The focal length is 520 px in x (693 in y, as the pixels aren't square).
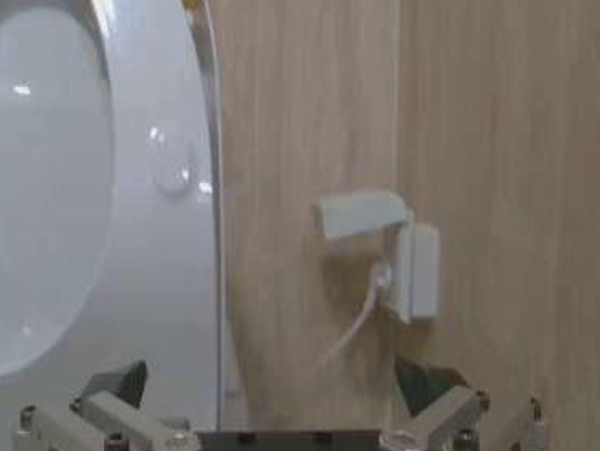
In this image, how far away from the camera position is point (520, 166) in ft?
1.878

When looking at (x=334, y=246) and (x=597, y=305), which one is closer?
(x=597, y=305)

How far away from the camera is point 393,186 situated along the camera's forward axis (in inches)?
31.23

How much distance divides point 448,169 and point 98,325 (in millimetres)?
516

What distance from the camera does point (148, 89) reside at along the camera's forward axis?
0.417 m

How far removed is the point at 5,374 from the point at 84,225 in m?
0.123

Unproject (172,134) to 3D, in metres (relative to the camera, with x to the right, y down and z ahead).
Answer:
(-0.103, -0.056, 0.409)

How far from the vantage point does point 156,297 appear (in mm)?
378

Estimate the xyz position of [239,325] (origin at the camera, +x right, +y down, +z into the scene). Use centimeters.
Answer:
(-9.0, 10.9, 76.1)

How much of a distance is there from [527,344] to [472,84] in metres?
0.253

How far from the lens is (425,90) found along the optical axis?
0.793 metres

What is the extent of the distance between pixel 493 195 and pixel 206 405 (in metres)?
0.404

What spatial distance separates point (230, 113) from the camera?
75.9 cm

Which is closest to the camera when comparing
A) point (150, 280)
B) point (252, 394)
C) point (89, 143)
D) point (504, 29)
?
point (150, 280)

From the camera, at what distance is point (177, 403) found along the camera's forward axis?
1.237ft

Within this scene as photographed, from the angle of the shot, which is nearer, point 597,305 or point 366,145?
point 597,305

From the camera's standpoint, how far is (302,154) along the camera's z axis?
0.773 metres

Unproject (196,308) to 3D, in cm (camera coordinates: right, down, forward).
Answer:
(-7.7, 4.6, 37.7)

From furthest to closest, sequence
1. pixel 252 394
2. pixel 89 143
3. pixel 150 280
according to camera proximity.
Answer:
pixel 252 394 > pixel 89 143 > pixel 150 280

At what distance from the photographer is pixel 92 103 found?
1.525 feet

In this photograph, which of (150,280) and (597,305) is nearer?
(150,280)

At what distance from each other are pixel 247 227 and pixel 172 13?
0.353 metres

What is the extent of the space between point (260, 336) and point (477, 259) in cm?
31.6
